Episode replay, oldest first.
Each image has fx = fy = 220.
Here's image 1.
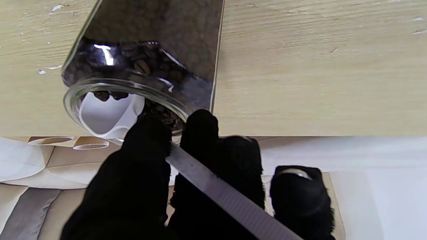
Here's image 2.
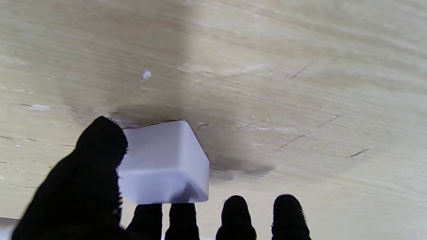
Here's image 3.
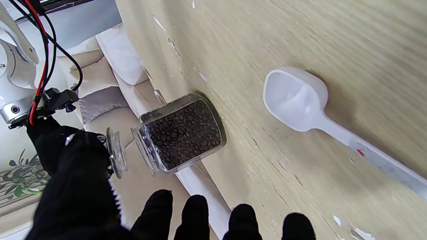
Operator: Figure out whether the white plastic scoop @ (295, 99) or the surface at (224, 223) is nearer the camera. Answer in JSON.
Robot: {"answer": "white plastic scoop @ (295, 99)"}
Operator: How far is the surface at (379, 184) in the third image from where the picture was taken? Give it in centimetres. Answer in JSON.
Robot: {"answer_cm": 15.8}
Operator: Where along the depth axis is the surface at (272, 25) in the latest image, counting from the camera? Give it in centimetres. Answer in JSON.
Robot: {"answer_cm": 18.1}
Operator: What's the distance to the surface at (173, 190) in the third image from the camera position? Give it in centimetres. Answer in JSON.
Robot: {"answer_cm": 68.4}
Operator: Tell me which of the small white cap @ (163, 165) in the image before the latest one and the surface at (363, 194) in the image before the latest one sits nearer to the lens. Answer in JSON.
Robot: {"answer": "small white cap @ (163, 165) in the image before the latest one"}
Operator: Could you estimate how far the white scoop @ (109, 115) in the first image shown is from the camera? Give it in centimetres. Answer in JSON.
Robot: {"answer_cm": 13.1}
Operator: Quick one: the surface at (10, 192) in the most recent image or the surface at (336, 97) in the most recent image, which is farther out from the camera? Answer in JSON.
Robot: {"answer": "surface at (10, 192) in the most recent image"}
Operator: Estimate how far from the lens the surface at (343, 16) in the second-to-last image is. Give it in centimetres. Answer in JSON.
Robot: {"answer_cm": 8.0}
